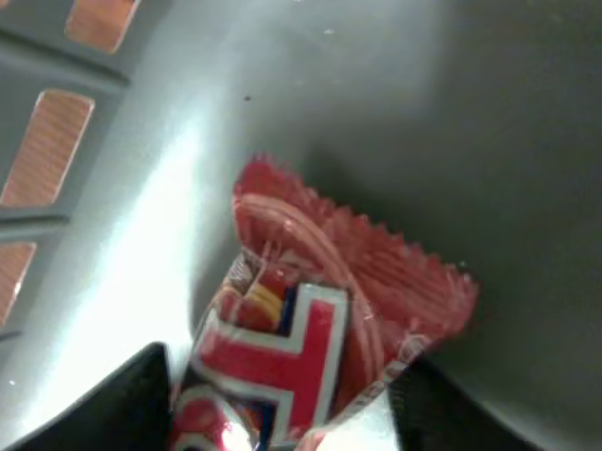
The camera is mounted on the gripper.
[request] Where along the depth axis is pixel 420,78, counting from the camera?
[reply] About 84 millimetres
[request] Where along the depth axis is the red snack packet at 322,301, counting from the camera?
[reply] About 72 millimetres
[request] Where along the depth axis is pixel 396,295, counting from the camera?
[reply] About 73 millimetres
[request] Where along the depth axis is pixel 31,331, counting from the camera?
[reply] About 109 millimetres
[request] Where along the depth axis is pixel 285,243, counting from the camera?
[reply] About 74 millimetres
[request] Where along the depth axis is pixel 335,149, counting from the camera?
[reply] About 90 millimetres
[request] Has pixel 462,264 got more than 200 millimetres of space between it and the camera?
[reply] No
